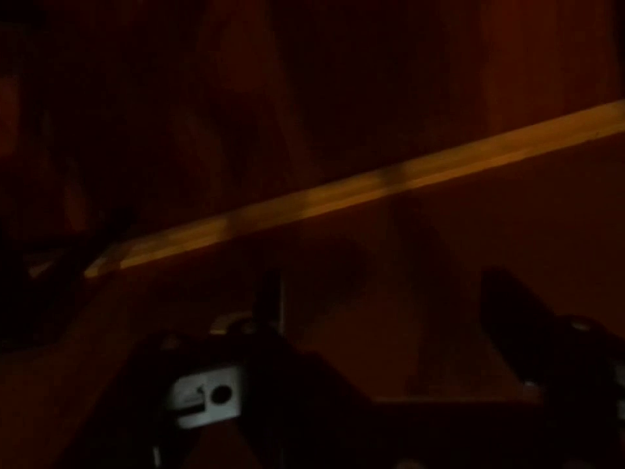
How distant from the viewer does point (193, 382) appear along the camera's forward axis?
0.109 meters

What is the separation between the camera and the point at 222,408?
11.7 centimetres

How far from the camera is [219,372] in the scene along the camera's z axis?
113 millimetres

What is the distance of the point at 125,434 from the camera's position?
8.4cm

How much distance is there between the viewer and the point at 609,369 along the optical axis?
0.325 feet

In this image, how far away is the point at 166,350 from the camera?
0.358ft
